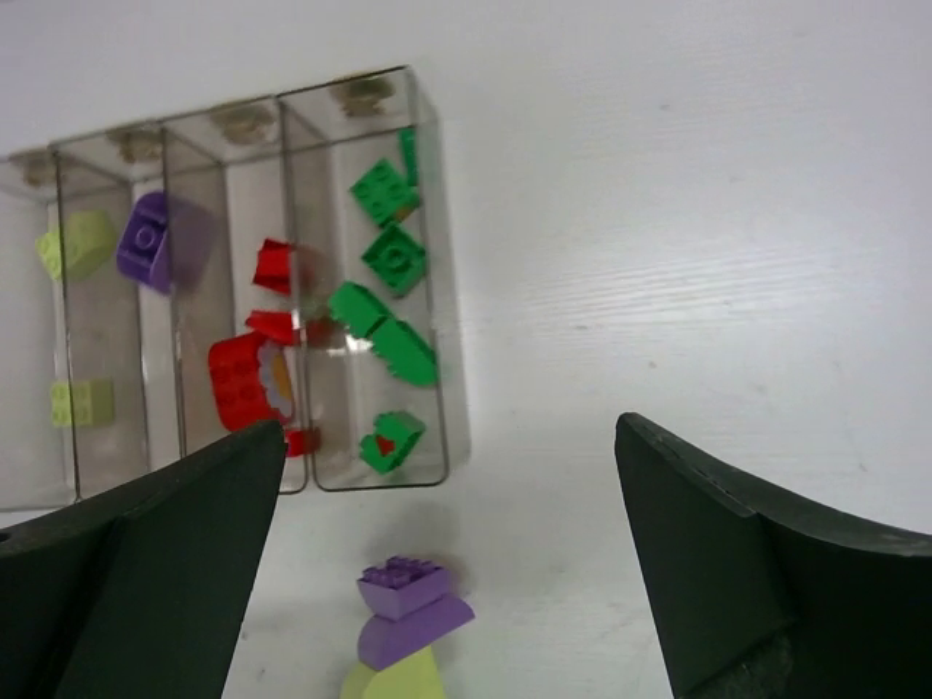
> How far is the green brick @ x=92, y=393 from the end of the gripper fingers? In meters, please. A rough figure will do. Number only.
0.36
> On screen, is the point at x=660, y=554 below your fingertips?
yes
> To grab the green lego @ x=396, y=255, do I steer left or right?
left
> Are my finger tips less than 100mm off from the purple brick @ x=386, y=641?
no
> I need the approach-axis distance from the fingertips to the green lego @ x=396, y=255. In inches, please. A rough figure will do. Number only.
8
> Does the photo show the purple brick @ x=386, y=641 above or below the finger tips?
below
